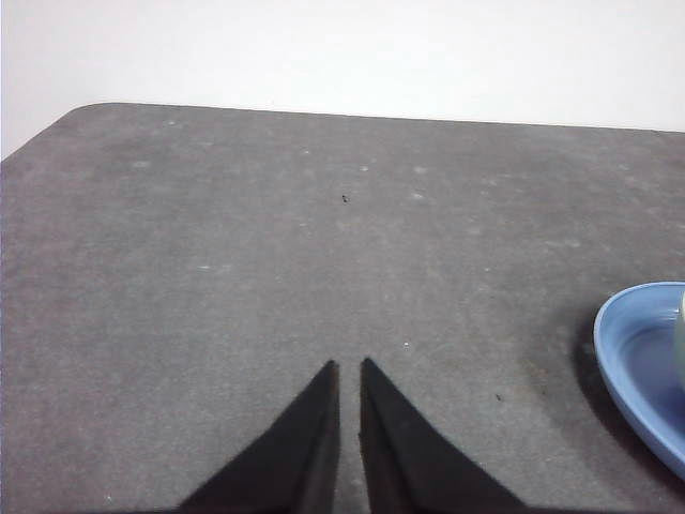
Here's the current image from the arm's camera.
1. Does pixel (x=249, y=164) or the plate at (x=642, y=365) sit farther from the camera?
Pixel (x=249, y=164)
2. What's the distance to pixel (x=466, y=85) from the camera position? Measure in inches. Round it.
~27 in
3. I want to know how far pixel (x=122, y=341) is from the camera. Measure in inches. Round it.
~11 in
